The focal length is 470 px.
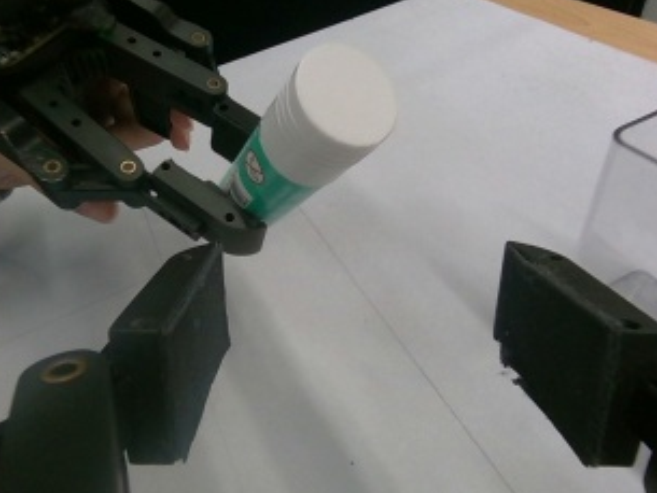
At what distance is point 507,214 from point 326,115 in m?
0.198

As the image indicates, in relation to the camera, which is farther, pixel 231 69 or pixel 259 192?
pixel 231 69

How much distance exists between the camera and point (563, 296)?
84 mm

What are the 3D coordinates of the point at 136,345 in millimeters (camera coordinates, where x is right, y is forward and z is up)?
(-29, 71, -15)

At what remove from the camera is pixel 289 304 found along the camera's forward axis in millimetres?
250

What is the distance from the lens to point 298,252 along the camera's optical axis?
274 millimetres

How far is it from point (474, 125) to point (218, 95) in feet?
0.733

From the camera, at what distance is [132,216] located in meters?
0.320

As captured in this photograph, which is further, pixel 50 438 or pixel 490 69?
pixel 490 69

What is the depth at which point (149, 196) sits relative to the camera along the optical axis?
0.509 feet

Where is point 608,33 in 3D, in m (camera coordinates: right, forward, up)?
(0.261, 0.439, 0.199)

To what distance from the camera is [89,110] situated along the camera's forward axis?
0.205 m

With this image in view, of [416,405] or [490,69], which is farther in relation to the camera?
[490,69]

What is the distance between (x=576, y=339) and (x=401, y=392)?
0.445 feet

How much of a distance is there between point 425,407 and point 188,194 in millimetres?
132

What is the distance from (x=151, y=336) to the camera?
70 millimetres

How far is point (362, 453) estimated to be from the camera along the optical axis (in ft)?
0.628

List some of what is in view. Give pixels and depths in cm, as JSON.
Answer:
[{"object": "white screw cap", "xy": [317, 132], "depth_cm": 10.4}]
